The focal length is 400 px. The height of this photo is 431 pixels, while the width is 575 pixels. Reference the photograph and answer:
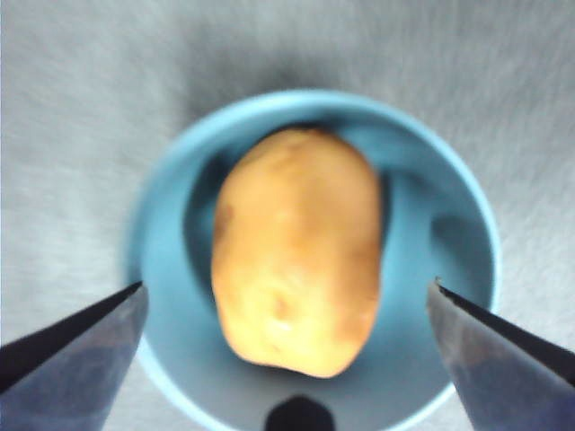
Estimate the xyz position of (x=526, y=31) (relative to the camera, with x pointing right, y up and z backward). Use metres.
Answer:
(0.098, 0.077, -0.171)

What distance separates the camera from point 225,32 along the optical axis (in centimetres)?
16.8

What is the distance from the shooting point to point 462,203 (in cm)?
14.3

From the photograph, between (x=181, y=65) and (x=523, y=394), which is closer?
(x=523, y=394)

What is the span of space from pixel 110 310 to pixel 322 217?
0.070 m

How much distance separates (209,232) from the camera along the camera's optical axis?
0.178 meters

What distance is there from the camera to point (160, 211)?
0.147m

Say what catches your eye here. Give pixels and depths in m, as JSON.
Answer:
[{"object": "blue bowl", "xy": [449, 233], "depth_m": 0.151}, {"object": "potato", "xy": [296, 247], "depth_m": 0.138}]

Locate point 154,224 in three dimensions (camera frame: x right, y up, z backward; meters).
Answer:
(-0.051, -0.004, -0.147)

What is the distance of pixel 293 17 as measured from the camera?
0.548ft

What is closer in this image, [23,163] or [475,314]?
[475,314]

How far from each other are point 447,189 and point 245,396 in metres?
0.110

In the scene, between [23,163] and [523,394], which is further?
[23,163]

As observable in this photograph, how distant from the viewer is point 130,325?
0.113 metres

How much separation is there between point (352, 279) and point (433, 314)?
2.8 cm

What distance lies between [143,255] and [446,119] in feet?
0.451

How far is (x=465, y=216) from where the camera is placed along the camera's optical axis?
0.143m

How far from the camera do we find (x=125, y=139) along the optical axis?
177mm
